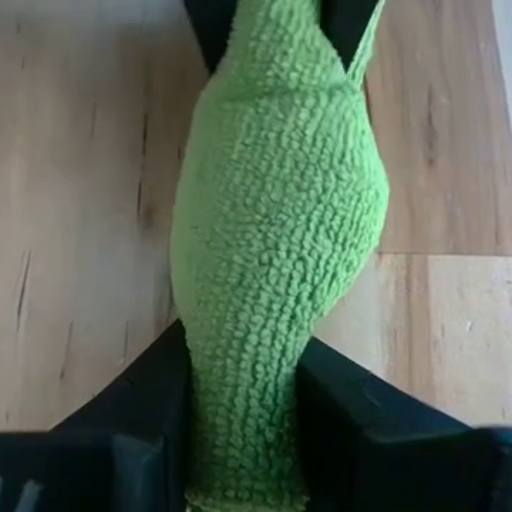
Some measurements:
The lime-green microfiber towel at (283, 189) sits 39 mm from the gripper's fingertips.
